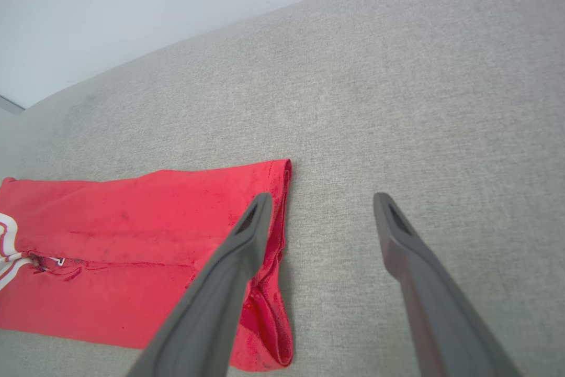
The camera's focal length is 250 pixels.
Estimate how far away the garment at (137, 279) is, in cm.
21.6
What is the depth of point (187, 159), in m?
0.249
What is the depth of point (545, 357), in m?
0.124
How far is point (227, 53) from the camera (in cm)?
32.4
